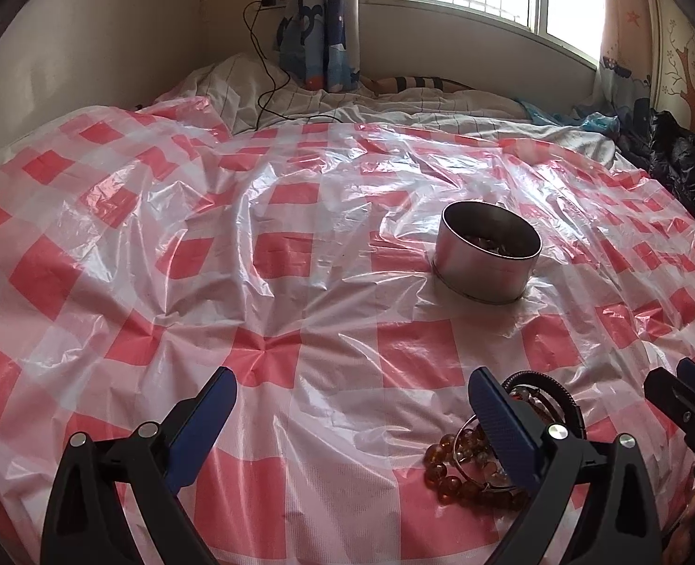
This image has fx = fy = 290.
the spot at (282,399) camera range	16.3 cm
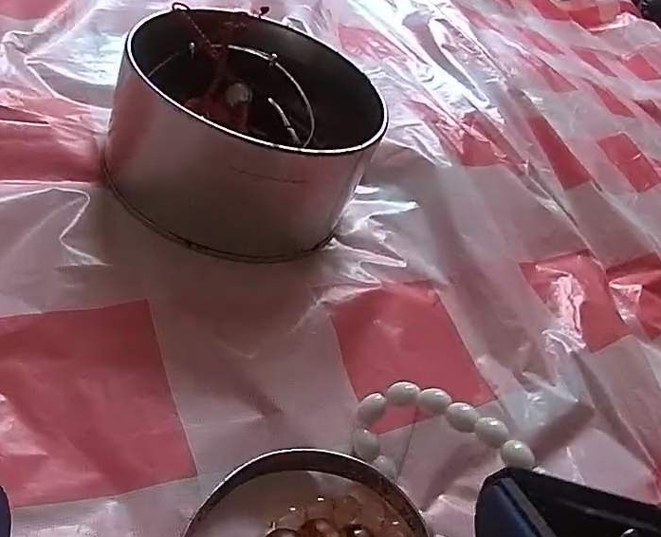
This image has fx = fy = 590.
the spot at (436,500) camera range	16.5 cm
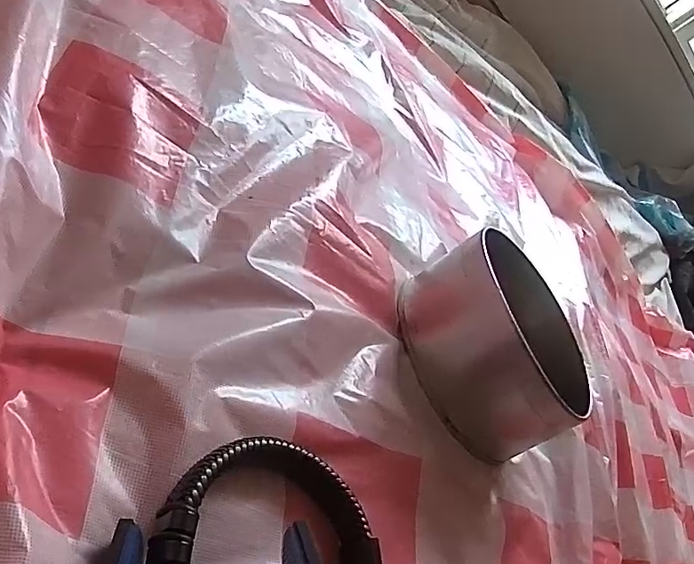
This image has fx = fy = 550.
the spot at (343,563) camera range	14.1 cm
